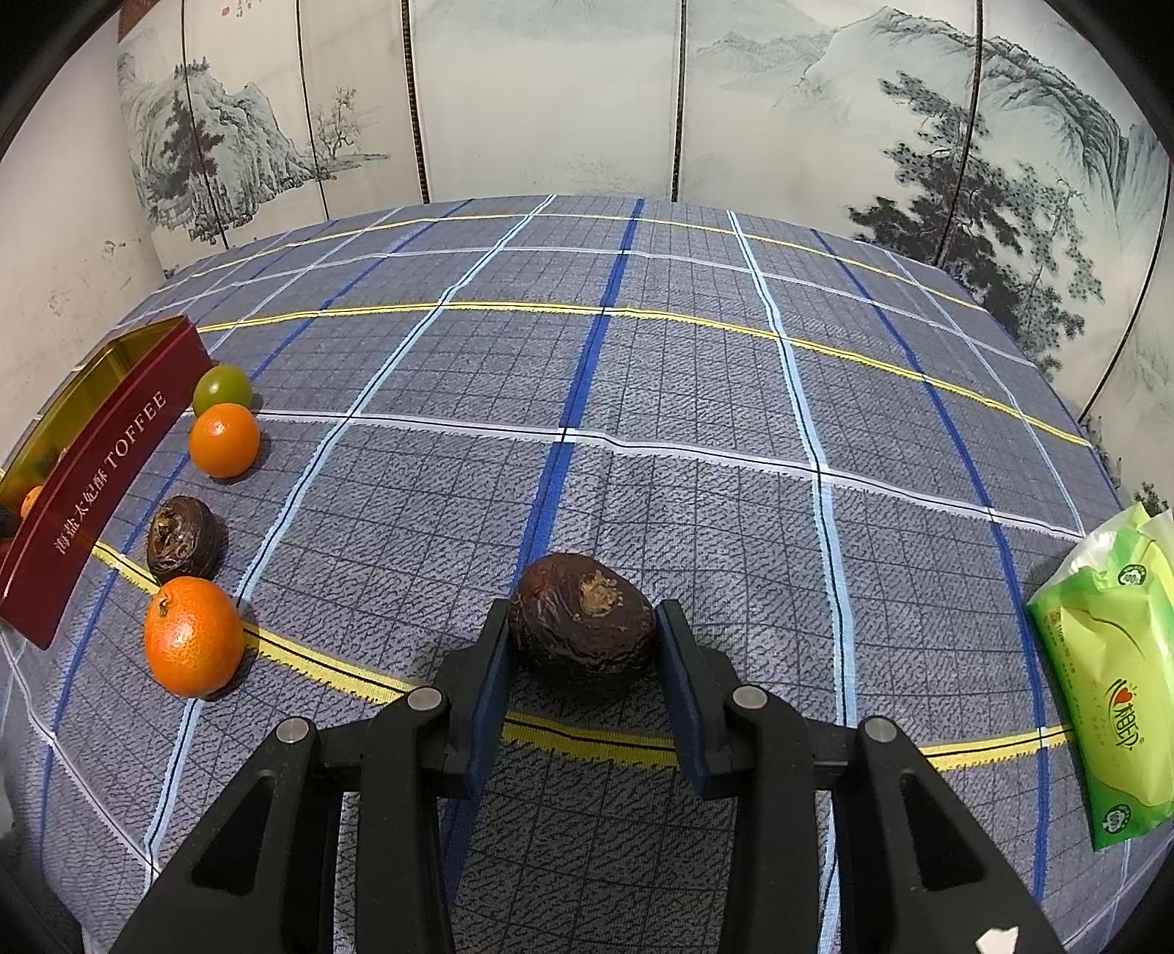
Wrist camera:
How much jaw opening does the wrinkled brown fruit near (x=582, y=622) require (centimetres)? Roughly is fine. 4 centimetres
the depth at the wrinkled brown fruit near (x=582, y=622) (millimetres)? 100 millimetres
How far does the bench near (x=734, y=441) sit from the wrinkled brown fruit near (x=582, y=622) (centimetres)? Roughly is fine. 11 centimetres
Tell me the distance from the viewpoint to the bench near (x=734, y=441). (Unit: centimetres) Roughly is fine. 18 centimetres
